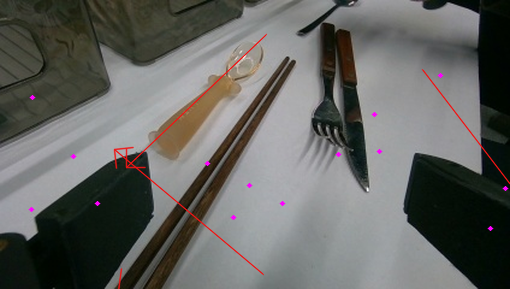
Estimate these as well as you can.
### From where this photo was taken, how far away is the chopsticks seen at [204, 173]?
The chopsticks seen at [204, 173] sit about 0.152 m away.

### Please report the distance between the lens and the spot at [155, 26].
0.199 m or so.

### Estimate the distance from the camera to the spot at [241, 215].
It's about 0.143 m away.

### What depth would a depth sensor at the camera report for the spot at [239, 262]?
About 0.126 m from the camera.

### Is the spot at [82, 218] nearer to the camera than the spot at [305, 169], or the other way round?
The spot at [82, 218].

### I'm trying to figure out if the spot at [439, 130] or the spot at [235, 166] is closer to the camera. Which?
Going with the spot at [235, 166].

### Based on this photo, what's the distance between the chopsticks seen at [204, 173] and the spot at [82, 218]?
Close to 0.095 m.

